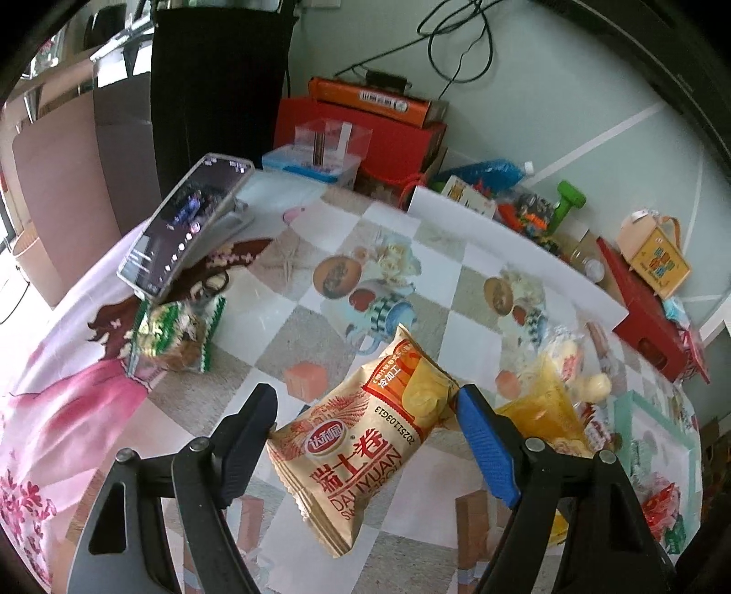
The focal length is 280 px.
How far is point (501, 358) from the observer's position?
0.781 feet

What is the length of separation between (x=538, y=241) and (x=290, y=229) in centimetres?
44.8

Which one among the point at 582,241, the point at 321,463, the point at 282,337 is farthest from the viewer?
the point at 582,241

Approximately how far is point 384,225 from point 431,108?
276mm

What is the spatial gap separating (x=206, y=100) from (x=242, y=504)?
505 millimetres

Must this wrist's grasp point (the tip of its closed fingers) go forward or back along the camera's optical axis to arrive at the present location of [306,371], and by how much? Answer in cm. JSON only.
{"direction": "forward", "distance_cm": 6.2}

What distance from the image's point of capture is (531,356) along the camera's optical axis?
0.25m

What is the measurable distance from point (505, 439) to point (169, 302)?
249mm

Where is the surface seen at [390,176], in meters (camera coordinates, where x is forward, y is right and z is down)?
(0.449, 0.045, -0.242)

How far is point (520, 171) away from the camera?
45.0cm

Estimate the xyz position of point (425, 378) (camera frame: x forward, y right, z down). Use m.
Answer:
(0.113, 0.025, 0.026)

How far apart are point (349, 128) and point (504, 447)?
0.50 metres

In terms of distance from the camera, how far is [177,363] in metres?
0.16

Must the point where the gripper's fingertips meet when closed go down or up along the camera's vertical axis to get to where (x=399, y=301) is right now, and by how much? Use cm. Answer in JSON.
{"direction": "up", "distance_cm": 4.6}

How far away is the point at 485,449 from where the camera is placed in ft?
0.27

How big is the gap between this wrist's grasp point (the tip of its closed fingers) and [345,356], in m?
0.08

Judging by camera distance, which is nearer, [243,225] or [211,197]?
[211,197]

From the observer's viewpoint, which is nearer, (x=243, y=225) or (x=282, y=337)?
(x=282, y=337)

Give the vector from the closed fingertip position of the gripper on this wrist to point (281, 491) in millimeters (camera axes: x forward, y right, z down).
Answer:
(9, -50, 72)

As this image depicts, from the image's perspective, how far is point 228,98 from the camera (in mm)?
321

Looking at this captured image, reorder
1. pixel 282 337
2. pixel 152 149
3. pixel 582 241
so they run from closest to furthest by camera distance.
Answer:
pixel 282 337
pixel 152 149
pixel 582 241

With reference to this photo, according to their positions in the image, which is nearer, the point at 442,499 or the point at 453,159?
the point at 442,499

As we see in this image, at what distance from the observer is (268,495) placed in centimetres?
13.6

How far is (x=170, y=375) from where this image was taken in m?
0.16

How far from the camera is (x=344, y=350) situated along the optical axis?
0.21 meters

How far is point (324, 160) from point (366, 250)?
9.35 inches

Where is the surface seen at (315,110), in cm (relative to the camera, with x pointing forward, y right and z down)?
(41.3, -9.1, -37.6)
